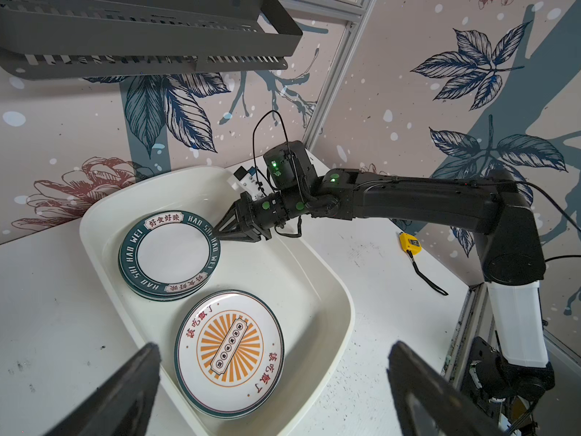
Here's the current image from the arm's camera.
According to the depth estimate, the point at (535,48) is 53 cm from the camera.
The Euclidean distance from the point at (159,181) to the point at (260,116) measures 37 cm.
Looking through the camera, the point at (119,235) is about 46 cm away.
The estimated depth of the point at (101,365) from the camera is 35 cm.
